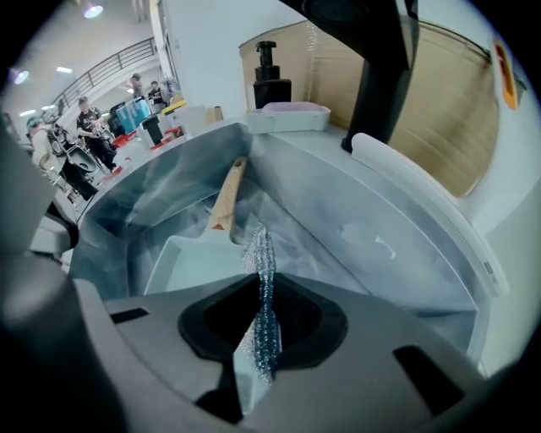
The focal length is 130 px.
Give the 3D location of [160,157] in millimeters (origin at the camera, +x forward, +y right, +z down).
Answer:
(163, -181, -91)

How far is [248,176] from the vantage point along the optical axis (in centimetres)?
30.6

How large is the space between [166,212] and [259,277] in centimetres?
25.3

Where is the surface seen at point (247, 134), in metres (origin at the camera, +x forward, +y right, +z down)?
(0.207, -0.040, -0.140)

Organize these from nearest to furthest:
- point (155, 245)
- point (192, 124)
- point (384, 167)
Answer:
point (384, 167)
point (155, 245)
point (192, 124)

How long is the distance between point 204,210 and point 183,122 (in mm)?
882

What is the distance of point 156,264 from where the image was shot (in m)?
0.143

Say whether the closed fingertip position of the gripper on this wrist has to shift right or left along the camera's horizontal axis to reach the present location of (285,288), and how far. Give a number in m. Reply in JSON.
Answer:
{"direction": "right", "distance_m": 0.018}

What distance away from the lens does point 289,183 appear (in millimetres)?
187

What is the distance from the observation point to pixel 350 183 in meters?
0.104

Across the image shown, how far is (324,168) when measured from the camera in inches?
4.74

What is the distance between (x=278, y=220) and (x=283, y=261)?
0.252 ft

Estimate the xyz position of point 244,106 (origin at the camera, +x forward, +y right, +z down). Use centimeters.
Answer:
(41.2, -9.7, -41.8)

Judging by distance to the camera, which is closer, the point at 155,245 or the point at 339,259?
the point at 339,259

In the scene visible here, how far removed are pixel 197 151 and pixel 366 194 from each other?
0.842 ft

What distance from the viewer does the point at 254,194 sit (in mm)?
275

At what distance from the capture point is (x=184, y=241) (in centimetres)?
17.2

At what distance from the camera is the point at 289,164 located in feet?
0.532

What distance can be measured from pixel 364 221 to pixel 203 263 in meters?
0.223

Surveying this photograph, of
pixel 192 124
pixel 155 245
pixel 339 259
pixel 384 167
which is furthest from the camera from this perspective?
pixel 192 124

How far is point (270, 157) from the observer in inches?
7.50

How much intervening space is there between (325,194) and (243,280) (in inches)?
4.77

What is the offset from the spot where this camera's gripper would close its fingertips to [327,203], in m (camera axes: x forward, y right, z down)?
(0.036, 0.075, -0.064)

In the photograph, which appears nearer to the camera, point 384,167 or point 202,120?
point 384,167

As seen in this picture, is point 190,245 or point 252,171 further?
point 252,171

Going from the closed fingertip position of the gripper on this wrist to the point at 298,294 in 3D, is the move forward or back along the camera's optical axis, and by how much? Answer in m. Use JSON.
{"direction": "back", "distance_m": 0.035}

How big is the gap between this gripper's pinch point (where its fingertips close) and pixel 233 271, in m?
0.089
